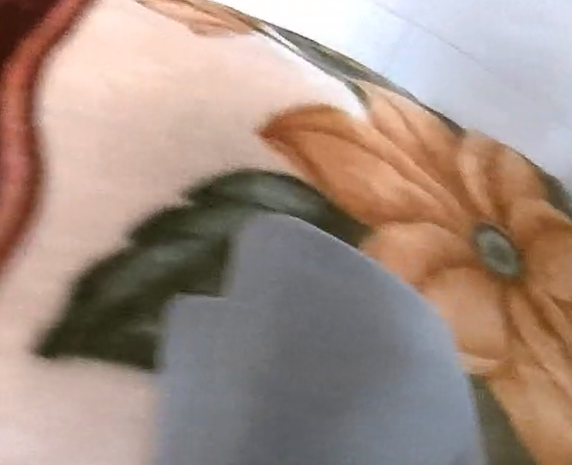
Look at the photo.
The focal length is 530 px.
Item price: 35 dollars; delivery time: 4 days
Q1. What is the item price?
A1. 35 dollars

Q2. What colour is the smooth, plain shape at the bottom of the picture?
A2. Grey

Q3. How far away does the point @ 95,208 sit from the point where this was shot?
A3. ~285 mm

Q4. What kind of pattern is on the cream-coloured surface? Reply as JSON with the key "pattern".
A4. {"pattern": "floral"}

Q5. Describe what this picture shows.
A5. A close-up of a cream surface printed with an orange flower and dark green leaves, with a plain grey shape in front of it and a reddish band at the left edge.

